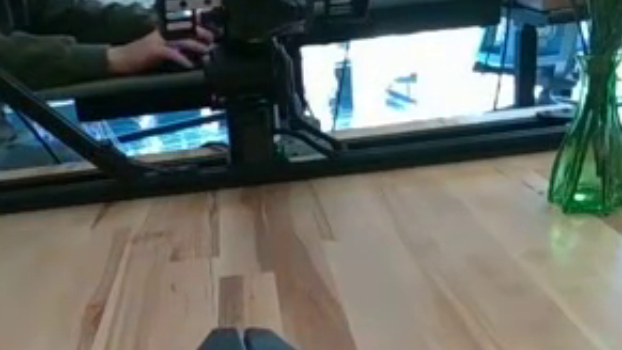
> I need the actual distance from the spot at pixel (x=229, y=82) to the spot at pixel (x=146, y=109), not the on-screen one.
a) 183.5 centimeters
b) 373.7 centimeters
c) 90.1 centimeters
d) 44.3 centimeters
d
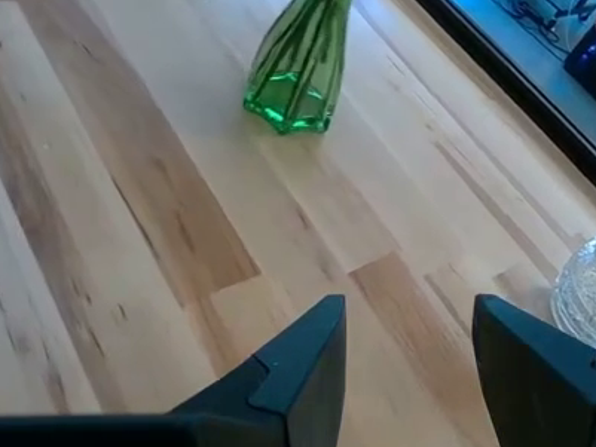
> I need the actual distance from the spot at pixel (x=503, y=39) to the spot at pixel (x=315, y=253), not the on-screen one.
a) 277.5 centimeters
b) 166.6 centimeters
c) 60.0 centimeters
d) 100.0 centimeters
a
